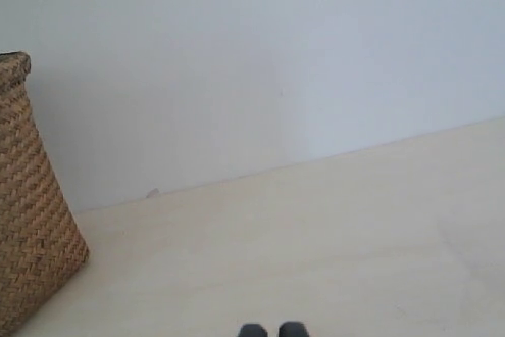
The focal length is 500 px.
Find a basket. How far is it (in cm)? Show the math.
Location: (1, 204)
Opposite edges: (19, 52), (19, 328)
Apparent size = 328 - 52 = 276 px
Real size ≈ 27.9 cm
Distance from the camera = focal length · real size / apparent size = 500 · 27.9 / 276 = 50.5 cm
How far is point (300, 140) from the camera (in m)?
0.69
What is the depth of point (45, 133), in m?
0.68
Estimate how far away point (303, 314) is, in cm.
42.8
